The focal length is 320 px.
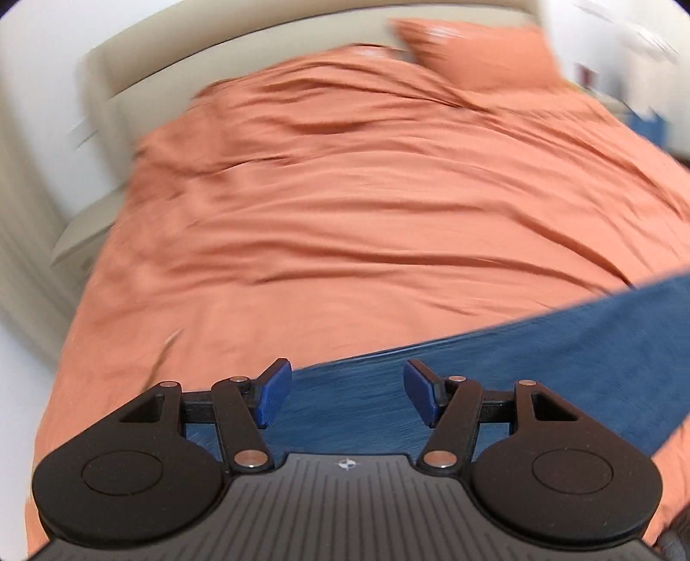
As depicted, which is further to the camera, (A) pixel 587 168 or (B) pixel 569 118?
(B) pixel 569 118

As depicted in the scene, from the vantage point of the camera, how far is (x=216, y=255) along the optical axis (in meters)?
0.51

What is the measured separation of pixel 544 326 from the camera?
334 millimetres

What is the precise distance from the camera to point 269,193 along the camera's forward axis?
617 millimetres

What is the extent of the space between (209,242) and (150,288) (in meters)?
0.14

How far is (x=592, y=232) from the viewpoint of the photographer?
0.43 metres

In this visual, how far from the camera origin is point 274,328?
0.41m

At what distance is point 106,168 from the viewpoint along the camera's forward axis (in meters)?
1.06

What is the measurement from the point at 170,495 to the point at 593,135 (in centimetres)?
107.2

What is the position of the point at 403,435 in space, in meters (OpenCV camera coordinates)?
(0.058, 0.146, 0.293)

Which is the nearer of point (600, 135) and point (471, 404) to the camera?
point (471, 404)

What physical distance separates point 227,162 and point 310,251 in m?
0.42

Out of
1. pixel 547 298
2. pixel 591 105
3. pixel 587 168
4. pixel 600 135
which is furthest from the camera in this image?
pixel 591 105

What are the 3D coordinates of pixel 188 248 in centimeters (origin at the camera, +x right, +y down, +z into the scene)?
(-28.5, -7.1, 53.9)

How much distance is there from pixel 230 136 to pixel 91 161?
875 millimetres

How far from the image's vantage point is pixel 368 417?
30.8 centimetres

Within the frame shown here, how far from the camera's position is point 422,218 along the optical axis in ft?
1.67

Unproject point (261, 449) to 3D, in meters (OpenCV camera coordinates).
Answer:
(-0.018, 0.036, 0.064)

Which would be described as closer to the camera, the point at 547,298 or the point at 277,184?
the point at 547,298

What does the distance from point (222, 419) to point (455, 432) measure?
0.194ft

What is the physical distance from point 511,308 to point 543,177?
35.2cm

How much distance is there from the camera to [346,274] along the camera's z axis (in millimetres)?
455

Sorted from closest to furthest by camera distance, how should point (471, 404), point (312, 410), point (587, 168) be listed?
point (471, 404)
point (312, 410)
point (587, 168)
